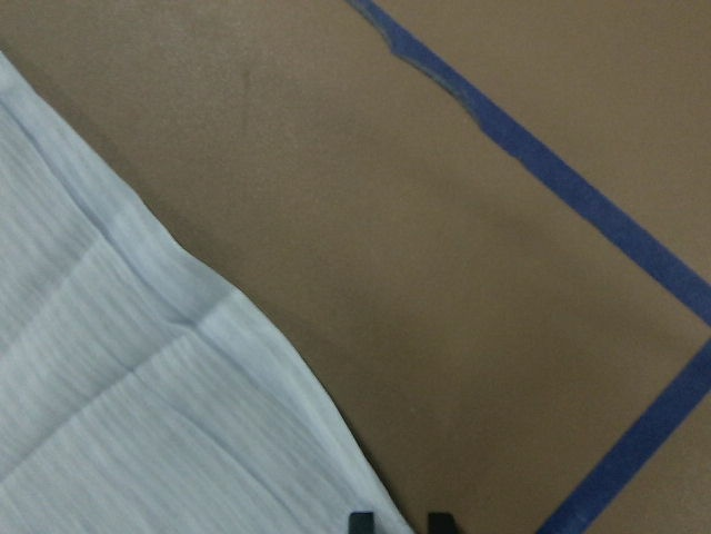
[request] What distance separates pixel [130, 86] from the camera?
[reply] approximately 18.4 centimetres
[request] Report the depth value at pixel [439, 326].
[reply] approximately 16.5 centimetres
[request] I need to know if pixel [516, 294] is closer than 7 centimetres to the camera. Write 1 for yes and 0 for no.
[reply] 0
[request] how far away is pixel [346, 442] from pixel [330, 265]
[reply] approximately 5.6 centimetres
[request] Along the viewing direction, how far away is pixel [272, 496]?
[reply] approximately 16.2 centimetres
[request] Tell me the distance from the viewpoint to pixel [330, 265].
[reply] approximately 17.1 centimetres
[request] Pixel [272, 496] is how far from pixel [130, 86]?
[reply] approximately 14.9 centimetres
